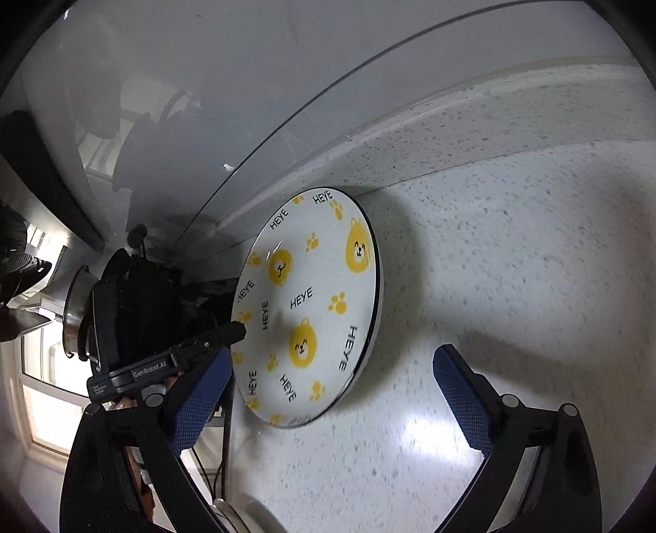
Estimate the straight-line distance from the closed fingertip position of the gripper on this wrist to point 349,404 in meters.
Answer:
0.057

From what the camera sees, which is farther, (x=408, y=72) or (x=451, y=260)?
(x=451, y=260)

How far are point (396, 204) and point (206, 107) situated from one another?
15.5 centimetres

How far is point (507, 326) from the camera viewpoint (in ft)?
0.318

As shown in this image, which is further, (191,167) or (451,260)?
(191,167)

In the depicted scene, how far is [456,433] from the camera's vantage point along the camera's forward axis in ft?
0.319

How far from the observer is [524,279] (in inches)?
3.78

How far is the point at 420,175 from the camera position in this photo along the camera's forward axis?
0.161 metres

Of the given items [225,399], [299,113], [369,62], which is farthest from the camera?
[225,399]

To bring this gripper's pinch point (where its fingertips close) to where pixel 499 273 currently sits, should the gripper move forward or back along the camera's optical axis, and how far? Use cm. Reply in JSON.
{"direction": "back", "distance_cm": 2.2}

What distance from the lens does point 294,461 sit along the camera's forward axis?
0.562ft

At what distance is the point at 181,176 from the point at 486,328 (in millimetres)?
285

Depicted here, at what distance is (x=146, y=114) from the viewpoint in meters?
0.127

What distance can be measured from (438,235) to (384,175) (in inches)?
2.42

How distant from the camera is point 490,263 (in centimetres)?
11.3

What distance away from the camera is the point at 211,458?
0.284 metres

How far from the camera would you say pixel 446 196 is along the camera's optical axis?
0.143 meters

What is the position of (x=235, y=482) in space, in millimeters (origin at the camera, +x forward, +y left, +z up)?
(230, 122, -272)

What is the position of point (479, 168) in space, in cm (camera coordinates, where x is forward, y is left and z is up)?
(12.8, -9.5, 6.7)

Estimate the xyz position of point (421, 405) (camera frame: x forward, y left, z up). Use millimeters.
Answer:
(118, -50, -71)

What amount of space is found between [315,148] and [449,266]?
12.1 centimetres

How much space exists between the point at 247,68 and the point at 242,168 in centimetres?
10.6

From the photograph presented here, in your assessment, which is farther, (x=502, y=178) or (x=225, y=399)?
(x=225, y=399)

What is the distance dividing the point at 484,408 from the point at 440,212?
11.9 cm

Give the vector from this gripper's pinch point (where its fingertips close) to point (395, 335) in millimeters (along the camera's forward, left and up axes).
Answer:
(17, -39, 0)

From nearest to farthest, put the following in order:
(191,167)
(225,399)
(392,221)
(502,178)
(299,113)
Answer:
(502,178)
(299,113)
(392,221)
(191,167)
(225,399)

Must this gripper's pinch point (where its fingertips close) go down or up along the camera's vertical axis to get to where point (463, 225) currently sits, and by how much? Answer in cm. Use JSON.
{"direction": "up", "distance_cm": 6.5}
